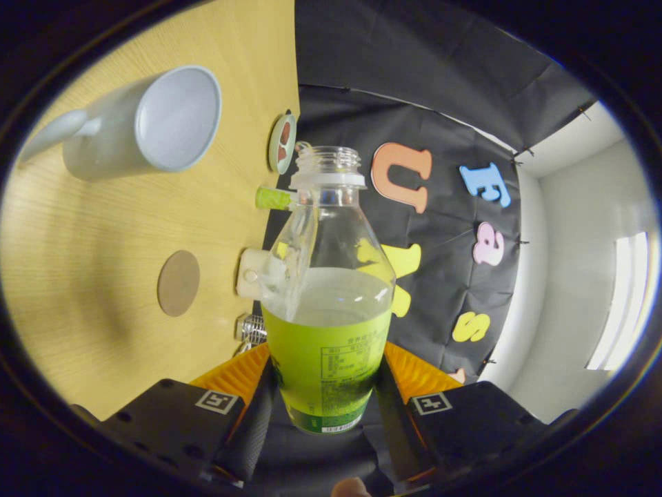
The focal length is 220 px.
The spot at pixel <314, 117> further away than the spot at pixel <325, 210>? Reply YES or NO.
YES.
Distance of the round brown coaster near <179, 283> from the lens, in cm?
30.3 centimetres.
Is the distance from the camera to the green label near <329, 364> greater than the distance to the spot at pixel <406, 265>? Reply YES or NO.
NO.
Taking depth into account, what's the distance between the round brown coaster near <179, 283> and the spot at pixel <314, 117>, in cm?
87.5 centimetres.
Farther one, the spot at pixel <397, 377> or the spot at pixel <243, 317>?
The spot at pixel <243, 317>.
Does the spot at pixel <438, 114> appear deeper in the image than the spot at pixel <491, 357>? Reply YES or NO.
NO.
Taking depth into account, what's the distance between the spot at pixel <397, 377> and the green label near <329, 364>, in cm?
3.8 centimetres.
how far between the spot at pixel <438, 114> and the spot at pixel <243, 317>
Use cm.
135.5 centimetres.
